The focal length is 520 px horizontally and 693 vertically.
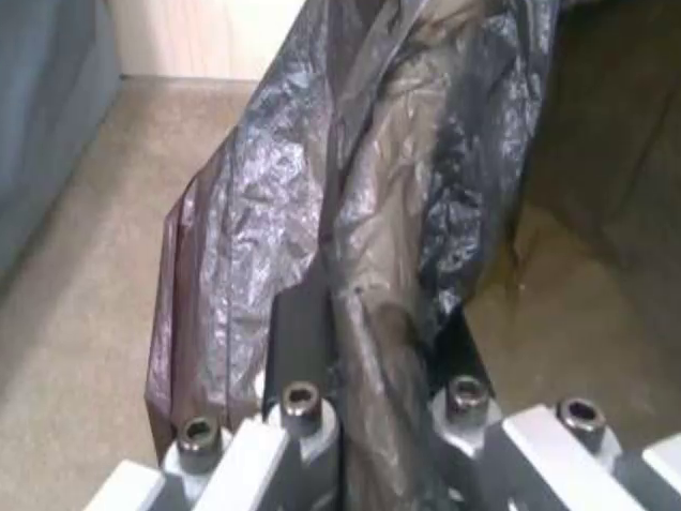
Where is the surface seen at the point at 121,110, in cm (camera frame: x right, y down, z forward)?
(-33.4, -16.5, 77.9)

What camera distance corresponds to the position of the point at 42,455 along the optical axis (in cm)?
45.0

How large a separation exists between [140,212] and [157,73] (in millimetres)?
254

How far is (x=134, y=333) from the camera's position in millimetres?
532

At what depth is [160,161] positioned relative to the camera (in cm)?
70.6

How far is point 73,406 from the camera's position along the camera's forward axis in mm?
480

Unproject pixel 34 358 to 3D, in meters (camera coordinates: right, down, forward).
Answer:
(-0.309, 0.078, 0.510)

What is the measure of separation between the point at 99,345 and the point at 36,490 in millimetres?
122

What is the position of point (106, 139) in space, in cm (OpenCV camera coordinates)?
(-33.7, -12.5, 73.5)

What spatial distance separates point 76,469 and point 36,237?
0.27m

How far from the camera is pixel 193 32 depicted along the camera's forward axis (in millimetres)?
777

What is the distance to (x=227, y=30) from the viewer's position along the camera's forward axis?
0.77 m

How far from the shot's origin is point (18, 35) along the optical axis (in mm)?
512

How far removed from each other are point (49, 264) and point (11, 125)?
13.4cm

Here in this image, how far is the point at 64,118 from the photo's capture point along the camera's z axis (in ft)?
2.06

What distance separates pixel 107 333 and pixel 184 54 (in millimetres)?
399

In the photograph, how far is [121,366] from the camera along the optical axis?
0.51 m
